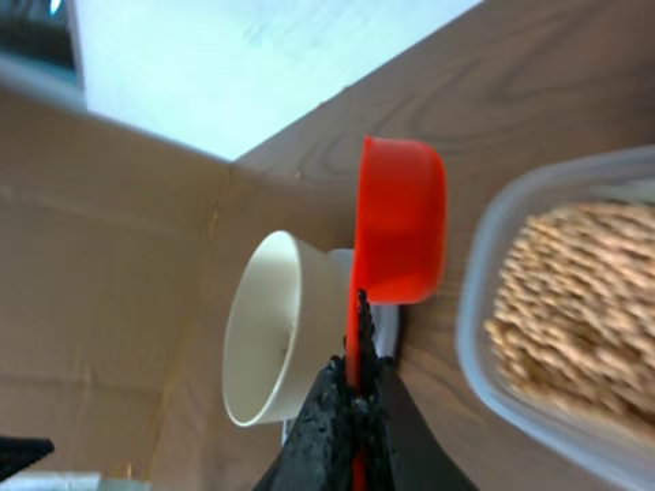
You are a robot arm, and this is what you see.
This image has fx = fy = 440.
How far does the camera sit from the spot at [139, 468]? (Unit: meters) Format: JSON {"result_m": 1.089}
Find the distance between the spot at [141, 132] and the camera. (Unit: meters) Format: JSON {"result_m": 1.087}
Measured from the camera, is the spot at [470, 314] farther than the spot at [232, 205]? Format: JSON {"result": false}
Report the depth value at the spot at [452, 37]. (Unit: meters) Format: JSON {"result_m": 0.422}
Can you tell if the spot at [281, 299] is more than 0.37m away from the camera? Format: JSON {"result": true}
